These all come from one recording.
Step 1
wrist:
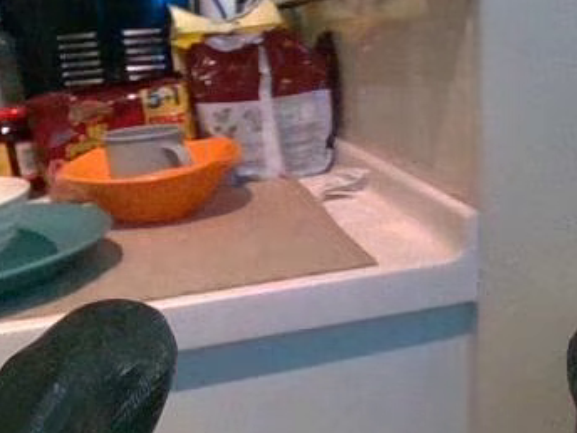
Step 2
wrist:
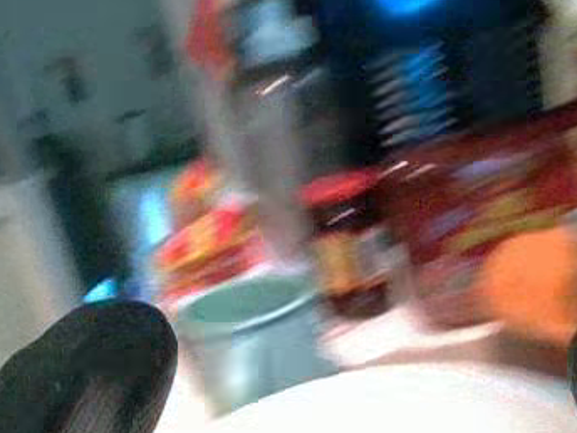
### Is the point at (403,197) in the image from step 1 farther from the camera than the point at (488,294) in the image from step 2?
Yes.

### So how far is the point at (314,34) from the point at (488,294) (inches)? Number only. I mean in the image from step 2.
12.3

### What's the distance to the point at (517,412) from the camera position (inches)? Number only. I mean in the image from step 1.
20.5

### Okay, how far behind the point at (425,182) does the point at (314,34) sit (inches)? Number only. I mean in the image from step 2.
5.7

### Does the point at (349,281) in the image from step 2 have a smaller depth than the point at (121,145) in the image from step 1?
Yes.

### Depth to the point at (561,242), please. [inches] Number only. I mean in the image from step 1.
19.1

